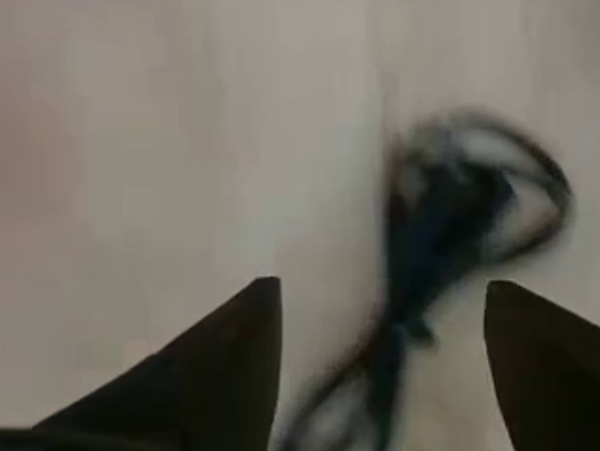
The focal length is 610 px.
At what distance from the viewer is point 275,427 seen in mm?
188

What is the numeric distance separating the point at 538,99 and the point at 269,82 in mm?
82

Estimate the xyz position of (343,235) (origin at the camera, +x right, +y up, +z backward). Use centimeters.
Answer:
(1.3, -0.3, -18.7)

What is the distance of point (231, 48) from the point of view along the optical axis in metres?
0.193

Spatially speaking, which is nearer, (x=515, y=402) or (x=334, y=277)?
(x=515, y=402)

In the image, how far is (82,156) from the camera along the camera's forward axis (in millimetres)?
200

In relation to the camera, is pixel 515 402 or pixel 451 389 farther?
pixel 451 389

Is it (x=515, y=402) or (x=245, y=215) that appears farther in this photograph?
(x=245, y=215)

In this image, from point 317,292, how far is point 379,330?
0.022 metres

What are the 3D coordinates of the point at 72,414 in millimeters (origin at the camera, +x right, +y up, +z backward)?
(-23, -19, -64)

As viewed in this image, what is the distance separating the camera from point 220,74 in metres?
0.193

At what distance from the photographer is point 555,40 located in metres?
0.179

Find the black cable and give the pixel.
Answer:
[428, 264]

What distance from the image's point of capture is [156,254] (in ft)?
0.640

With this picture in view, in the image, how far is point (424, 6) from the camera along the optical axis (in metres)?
0.185

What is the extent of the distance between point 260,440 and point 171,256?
0.112 meters

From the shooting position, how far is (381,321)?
0.184m

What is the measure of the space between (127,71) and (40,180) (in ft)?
0.151
